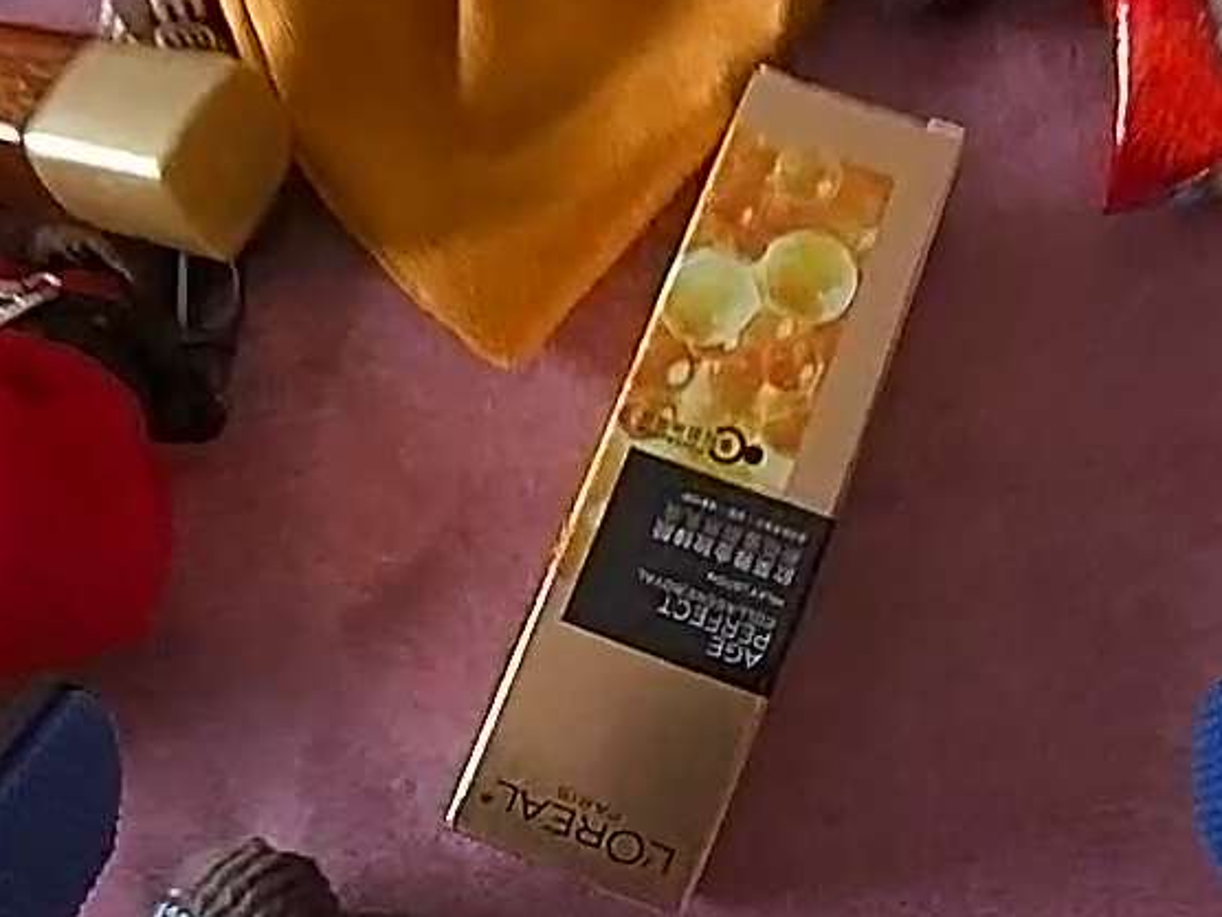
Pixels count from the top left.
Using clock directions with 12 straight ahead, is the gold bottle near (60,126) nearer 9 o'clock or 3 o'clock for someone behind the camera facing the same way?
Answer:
9 o'clock
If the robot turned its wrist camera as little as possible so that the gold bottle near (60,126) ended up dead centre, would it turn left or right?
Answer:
Left
